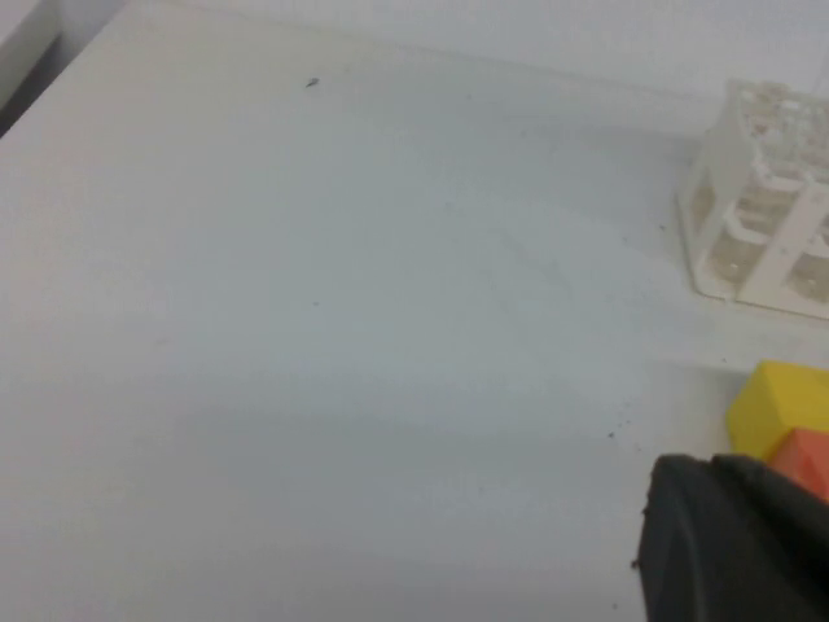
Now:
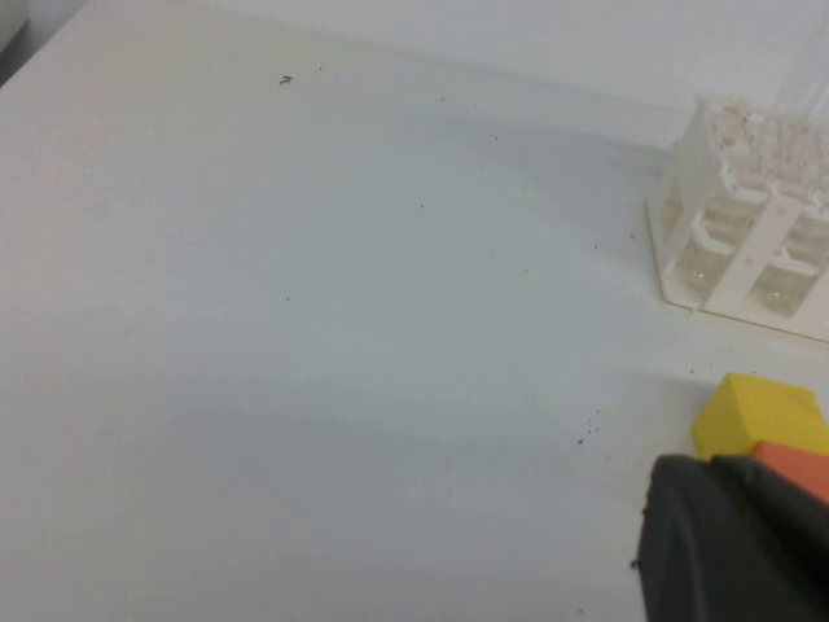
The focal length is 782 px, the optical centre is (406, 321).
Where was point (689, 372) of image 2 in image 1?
[723, 363]
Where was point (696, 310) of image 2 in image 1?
[729, 300]
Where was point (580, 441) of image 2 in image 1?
[611, 434]
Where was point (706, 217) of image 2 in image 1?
[739, 206]
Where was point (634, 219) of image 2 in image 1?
[665, 210]
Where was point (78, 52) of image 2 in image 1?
[112, 59]
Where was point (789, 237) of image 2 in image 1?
[824, 225]
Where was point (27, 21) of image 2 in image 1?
[60, 34]
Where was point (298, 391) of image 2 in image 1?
[328, 386]
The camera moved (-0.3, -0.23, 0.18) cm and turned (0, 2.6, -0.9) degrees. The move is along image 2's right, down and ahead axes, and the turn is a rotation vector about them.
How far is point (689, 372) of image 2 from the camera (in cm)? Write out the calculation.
In image 1: (723, 363)
Lens distortion: small
Corrected for the turn = (723, 363) rotated by (0, -2.6, 0.9) degrees = (682, 367)
Shift in x = 682 - 689 = -7 px, too small to triangulate
Estimated depth ≈ 33.0 cm
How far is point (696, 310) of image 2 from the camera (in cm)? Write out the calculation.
In image 1: (729, 300)
Lens distortion: small
Corrected for the turn = (729, 300) rotated by (0, -2.6, 0.9) degrees = (688, 305)
Shift in x = 688 - 696 = -8 px, too small to triangulate
Estimated depth ≈ 37.0 cm
